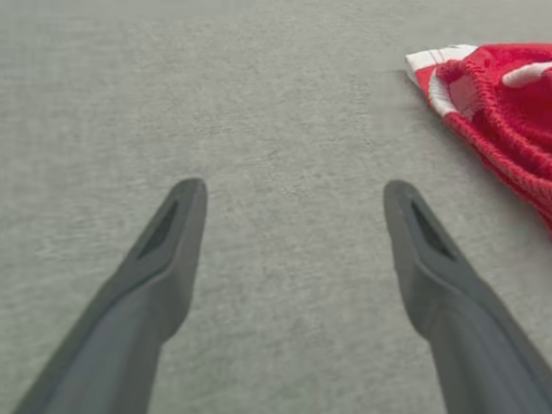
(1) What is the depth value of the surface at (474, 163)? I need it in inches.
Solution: The camera sees the surface at (474, 163) at a depth of 7.7 inches.
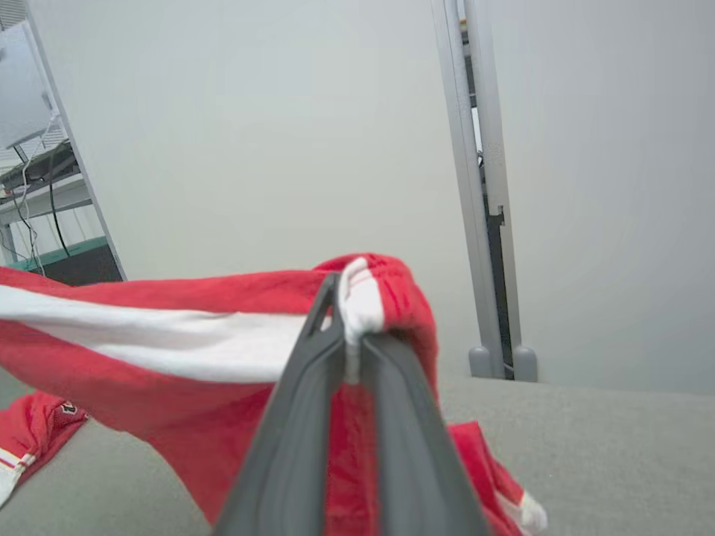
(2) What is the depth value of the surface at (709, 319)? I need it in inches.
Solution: The camera sees the surface at (709, 319) at a depth of 20.9 inches.
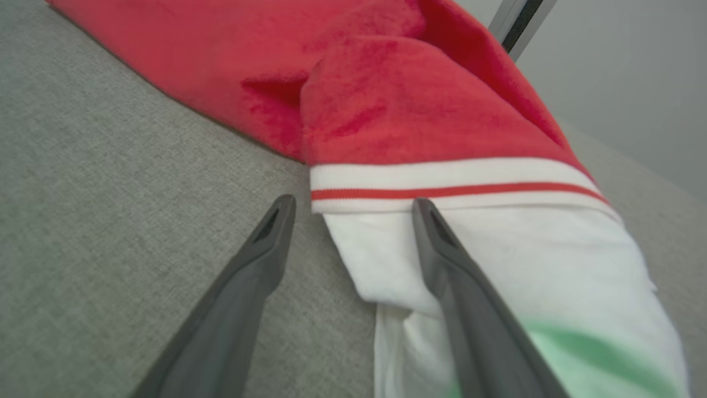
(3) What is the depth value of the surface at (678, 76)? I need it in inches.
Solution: The camera sees the surface at (678, 76) at a depth of 15.8 inches.
